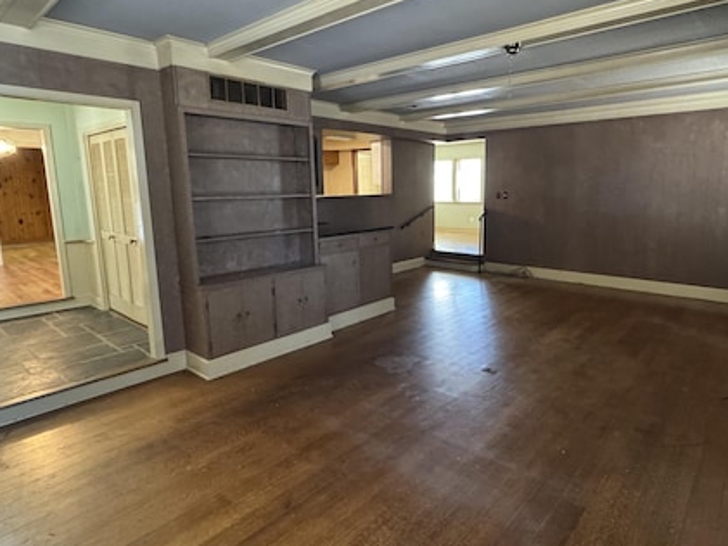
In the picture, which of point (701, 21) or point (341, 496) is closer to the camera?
point (341, 496)

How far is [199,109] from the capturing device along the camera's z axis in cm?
366

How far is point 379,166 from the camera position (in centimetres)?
729

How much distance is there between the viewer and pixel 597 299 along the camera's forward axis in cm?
547

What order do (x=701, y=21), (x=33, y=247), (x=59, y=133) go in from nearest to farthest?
(x=701, y=21), (x=59, y=133), (x=33, y=247)

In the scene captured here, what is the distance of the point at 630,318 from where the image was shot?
15.4 ft

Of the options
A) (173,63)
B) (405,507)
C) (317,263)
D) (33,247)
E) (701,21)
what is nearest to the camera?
(405,507)

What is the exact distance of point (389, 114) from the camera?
22.2ft

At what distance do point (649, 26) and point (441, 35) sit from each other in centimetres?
148

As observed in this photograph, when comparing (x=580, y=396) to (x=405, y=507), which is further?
(x=580, y=396)

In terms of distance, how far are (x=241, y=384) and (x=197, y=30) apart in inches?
106

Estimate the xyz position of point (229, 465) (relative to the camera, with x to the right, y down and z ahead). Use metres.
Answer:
(-0.74, 1.09, 2.60)

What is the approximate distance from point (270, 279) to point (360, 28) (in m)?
2.25

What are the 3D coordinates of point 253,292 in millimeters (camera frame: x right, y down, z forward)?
(-954, 161, 3980)

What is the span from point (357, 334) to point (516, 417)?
2131 millimetres

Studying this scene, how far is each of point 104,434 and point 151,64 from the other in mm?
2777

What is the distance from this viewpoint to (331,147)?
9134 mm

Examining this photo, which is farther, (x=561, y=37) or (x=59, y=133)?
(x=59, y=133)

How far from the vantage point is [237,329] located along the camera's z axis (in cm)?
390

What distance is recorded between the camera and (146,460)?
270 cm

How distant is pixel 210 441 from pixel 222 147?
260 cm

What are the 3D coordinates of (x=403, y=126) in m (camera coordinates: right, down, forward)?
(0.72, -2.50, 7.16)

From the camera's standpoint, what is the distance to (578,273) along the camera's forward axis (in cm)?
643
